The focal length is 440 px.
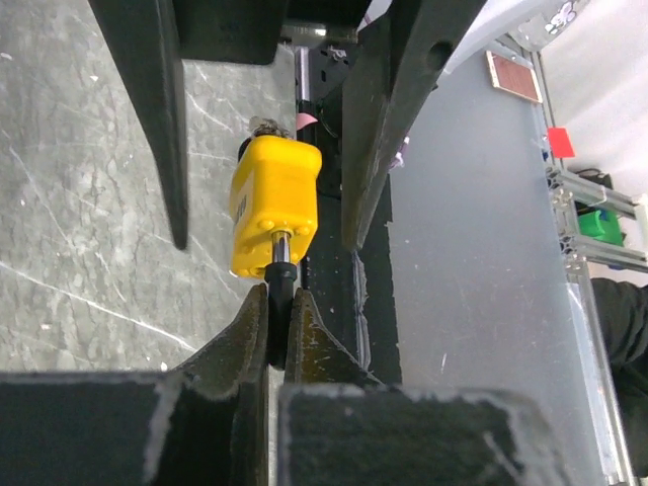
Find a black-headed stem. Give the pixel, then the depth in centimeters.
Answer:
(279, 276), 13.6 centimeters

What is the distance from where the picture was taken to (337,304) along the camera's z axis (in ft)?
1.543

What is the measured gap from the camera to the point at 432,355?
1.717 feet

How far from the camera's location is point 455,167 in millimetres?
650

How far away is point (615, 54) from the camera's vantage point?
129.0 centimetres

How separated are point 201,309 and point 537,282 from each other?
531 millimetres

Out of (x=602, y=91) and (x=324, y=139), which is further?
(x=602, y=91)

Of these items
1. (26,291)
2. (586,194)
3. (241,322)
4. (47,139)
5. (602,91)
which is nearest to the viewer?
(241,322)

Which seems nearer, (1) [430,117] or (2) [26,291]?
(2) [26,291]

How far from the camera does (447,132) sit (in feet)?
2.169

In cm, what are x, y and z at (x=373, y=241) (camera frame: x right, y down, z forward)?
(5.7, -0.2, 51.7)

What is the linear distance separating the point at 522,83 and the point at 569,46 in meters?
0.608

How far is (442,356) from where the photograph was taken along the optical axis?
0.533 meters

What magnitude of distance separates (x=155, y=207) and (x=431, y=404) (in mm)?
392

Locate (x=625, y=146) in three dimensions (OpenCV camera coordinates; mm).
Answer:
(1223, -393, 1818)

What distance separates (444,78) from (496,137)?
13.4 cm

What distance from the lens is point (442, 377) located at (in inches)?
20.65

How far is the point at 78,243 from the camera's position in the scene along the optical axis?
1.133 feet
